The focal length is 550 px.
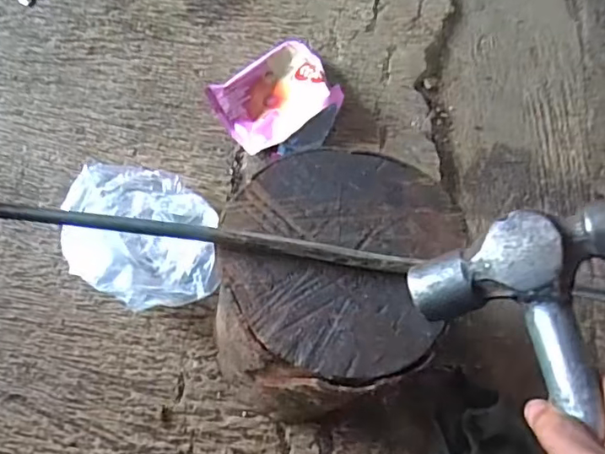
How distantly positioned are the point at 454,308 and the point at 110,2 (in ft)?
2.128

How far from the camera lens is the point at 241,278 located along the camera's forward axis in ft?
1.338

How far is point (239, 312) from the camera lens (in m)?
0.398

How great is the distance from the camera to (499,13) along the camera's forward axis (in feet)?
2.736

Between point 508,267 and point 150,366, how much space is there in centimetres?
38.1

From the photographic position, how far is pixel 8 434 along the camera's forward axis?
1.742 feet

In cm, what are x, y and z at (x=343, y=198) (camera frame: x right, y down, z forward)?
(3.3, -2.3, 44.6)

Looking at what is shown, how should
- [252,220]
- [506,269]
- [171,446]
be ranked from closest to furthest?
[506,269] < [252,220] < [171,446]

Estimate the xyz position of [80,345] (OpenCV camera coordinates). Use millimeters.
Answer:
(-236, 126, 573)

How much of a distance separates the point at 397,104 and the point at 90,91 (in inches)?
15.73

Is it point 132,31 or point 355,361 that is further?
point 132,31

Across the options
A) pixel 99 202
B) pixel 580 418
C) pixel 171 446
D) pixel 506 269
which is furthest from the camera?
pixel 99 202

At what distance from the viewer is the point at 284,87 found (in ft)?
2.325

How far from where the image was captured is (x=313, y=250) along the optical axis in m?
0.410

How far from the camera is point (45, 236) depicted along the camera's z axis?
622mm

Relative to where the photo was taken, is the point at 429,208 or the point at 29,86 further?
the point at 29,86

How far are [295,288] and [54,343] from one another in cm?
31.3

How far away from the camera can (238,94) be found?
682mm

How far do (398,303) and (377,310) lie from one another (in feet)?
0.057

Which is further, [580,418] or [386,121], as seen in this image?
[386,121]

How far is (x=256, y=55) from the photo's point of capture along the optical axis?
2.450ft

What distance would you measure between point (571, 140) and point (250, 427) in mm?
548

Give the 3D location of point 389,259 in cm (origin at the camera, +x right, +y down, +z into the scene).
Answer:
(6.3, 2.4, 40.9)
